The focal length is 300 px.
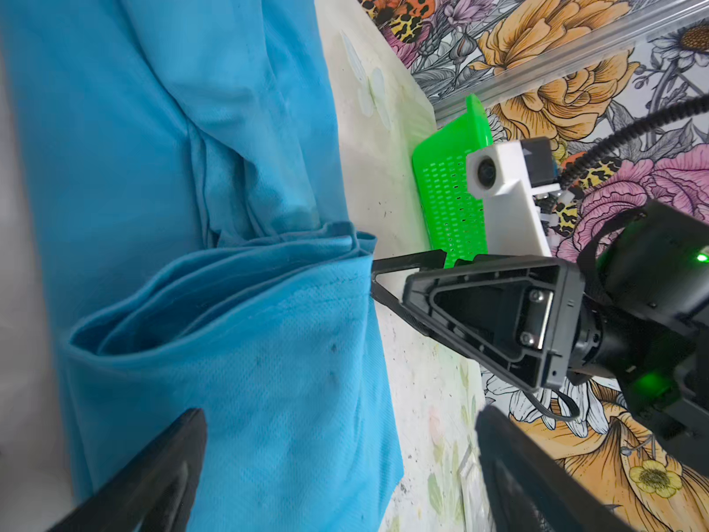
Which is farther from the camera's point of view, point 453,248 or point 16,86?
point 453,248

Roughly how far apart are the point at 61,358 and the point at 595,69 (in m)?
0.82

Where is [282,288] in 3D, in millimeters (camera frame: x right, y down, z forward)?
(-28, 8, 114)

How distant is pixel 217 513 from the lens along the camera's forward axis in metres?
0.10

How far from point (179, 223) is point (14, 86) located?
0.189 ft

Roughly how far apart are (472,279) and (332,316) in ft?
0.25

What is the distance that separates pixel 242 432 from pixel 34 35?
138 mm

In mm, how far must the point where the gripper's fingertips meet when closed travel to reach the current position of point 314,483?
51

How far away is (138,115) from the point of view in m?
0.11

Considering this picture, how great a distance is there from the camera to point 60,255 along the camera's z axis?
0.294ft

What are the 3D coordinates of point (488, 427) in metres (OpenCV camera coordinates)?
(0.040, 0.045, 0.092)

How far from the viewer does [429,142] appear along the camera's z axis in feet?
1.37

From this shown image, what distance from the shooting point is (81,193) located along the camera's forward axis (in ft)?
0.31

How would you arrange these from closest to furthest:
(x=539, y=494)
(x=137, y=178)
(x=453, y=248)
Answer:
(x=539, y=494)
(x=137, y=178)
(x=453, y=248)

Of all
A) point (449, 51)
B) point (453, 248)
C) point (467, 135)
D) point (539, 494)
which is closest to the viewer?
point (539, 494)

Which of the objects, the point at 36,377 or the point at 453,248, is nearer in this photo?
the point at 36,377

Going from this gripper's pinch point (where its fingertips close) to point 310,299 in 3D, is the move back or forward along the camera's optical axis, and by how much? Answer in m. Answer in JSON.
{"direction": "forward", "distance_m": 0.028}

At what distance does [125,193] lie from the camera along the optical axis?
103 millimetres

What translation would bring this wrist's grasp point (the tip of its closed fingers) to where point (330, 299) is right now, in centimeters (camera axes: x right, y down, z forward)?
(-0.8, -3.4, 3.4)

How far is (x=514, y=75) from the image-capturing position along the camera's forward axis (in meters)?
0.61

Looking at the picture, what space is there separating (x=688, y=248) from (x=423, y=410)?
9.79 inches

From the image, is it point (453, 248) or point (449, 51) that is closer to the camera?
point (453, 248)

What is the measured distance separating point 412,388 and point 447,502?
0.14m

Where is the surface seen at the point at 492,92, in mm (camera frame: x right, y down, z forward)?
(294, -349, 640)

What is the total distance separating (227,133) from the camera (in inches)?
4.98

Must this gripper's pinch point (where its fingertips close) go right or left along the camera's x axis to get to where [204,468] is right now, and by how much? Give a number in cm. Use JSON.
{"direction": "left", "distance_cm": 4.7}

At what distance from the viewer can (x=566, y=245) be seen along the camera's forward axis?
0.61 m
